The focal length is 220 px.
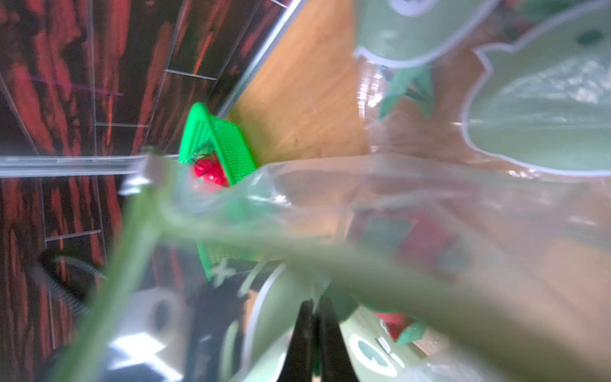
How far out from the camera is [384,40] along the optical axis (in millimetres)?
190

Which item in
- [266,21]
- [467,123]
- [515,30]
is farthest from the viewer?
[266,21]

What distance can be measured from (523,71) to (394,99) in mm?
97

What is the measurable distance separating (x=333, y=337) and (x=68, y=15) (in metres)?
0.523

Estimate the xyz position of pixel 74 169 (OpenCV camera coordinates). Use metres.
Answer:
(-0.711, -0.061, 0.673)

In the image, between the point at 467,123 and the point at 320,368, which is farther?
the point at 467,123

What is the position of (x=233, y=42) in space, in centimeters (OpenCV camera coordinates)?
(-15.0, -29.1, 45.1)

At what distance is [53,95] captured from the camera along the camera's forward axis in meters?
0.440

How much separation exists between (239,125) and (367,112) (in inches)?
15.85

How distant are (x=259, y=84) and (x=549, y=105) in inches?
18.43

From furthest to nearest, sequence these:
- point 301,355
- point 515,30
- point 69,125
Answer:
point 69,125, point 515,30, point 301,355

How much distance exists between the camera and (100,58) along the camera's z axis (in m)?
0.396

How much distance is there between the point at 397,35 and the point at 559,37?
0.329ft

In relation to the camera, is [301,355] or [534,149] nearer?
[301,355]

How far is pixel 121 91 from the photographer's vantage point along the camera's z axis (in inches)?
18.85

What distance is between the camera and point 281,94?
43.2 cm

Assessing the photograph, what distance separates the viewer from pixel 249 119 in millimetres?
524

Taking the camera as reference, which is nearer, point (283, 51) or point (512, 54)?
point (512, 54)

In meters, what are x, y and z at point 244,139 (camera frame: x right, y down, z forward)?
(-0.154, -0.122, 0.545)

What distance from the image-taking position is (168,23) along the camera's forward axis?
1.229ft

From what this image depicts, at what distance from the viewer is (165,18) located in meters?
0.366

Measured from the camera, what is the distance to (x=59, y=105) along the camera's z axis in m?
0.466

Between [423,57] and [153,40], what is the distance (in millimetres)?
460
